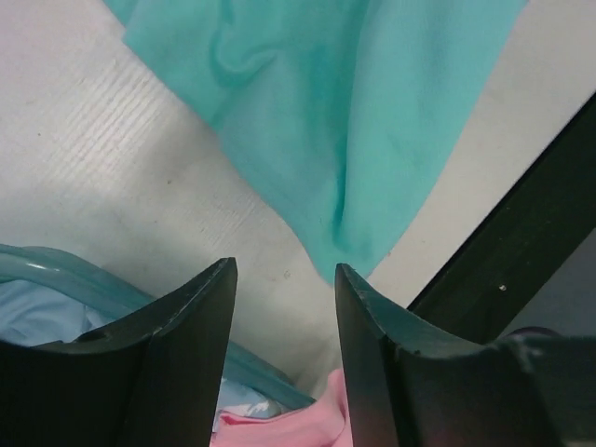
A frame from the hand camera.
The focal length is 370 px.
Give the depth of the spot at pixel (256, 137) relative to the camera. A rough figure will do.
28 centimetres

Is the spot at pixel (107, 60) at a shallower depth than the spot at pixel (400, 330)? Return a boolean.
false

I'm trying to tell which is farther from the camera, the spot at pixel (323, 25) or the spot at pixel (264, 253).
the spot at pixel (264, 253)

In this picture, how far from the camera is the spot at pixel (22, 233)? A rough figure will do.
26 centimetres

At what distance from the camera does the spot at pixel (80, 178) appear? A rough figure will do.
26 centimetres

